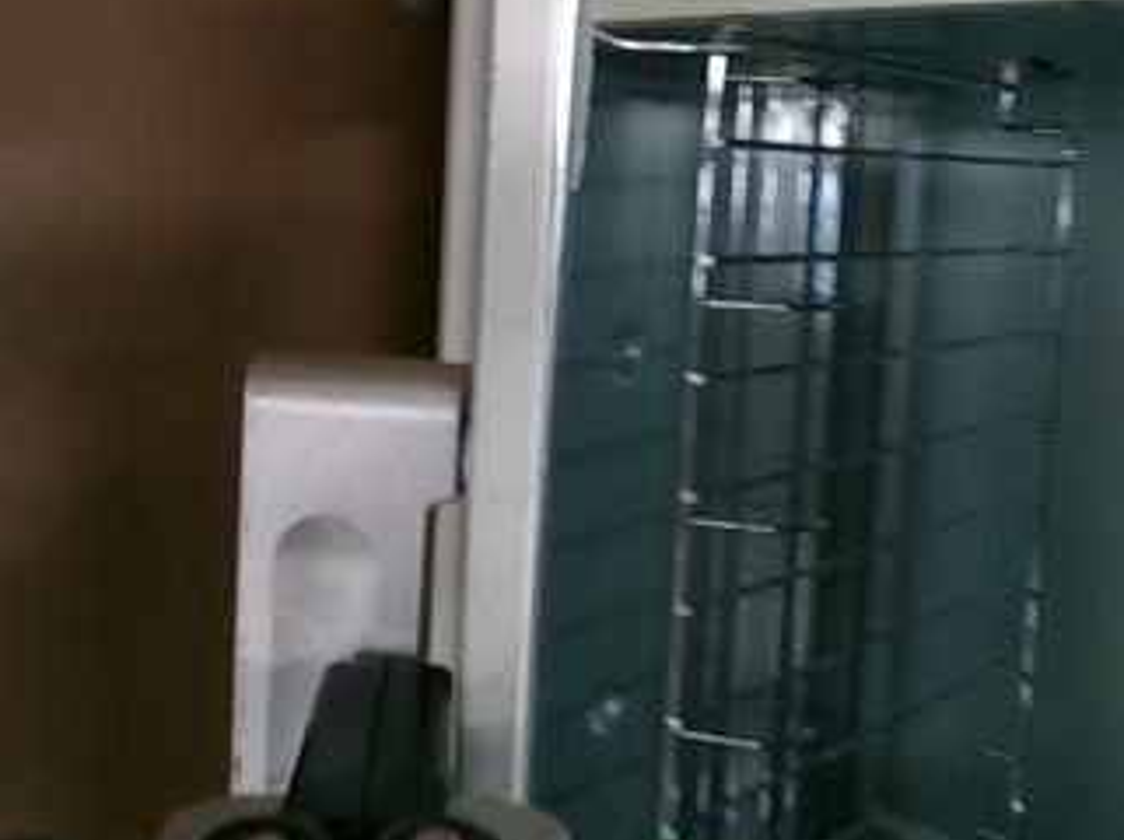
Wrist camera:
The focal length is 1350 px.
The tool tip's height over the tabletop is 0.143 m.
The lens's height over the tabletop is 0.256 m.
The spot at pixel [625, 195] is 0.053 m above the tabletop.
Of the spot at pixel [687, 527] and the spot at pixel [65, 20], the spot at pixel [65, 20] is lower.
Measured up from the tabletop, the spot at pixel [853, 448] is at 0.053 m.
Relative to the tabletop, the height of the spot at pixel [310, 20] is 0.000 m.
